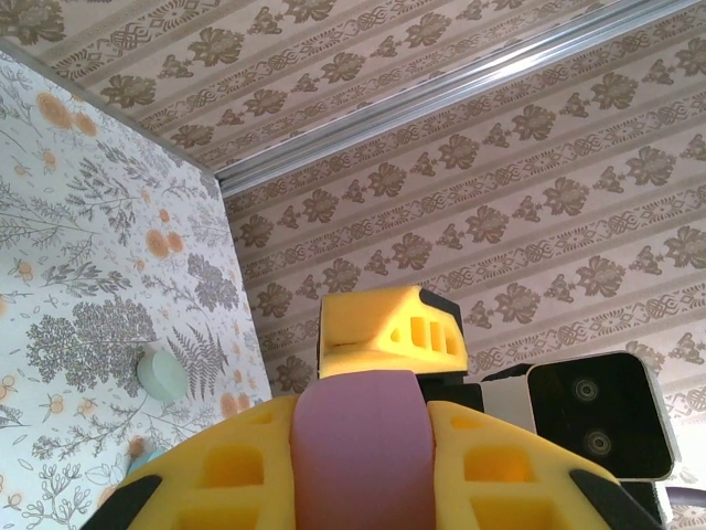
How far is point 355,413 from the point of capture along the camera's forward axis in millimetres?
76

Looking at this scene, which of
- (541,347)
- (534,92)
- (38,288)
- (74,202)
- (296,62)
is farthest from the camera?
(534,92)

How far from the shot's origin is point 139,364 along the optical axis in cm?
44.5

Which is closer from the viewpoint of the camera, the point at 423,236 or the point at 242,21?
the point at 242,21

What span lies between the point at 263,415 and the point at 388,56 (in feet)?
2.261

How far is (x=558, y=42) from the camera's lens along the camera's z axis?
0.724 metres

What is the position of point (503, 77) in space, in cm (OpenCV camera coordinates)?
(25.9, -33.1, 75.4)

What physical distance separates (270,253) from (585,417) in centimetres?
71.4

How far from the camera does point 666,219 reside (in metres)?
0.668

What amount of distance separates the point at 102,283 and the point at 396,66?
1.765 feet

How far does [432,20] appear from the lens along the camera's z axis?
0.621 metres

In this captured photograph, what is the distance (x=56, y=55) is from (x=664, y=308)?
888mm

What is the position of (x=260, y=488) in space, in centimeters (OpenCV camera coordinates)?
(-1.4, 3.3, 6.4)

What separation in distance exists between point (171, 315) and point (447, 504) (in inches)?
20.98

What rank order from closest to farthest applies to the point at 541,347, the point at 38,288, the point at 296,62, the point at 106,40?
the point at 38,288, the point at 106,40, the point at 296,62, the point at 541,347

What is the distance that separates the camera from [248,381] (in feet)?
2.144

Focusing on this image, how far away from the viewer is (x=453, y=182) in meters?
0.757

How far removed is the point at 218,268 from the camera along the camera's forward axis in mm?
685

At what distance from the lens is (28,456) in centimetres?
31.7

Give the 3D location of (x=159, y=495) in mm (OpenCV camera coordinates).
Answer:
(-29, 33, 62)

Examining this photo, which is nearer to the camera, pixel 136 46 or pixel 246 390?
pixel 136 46

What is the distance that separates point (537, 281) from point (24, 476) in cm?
67.7

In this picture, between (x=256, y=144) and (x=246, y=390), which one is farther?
(x=256, y=144)
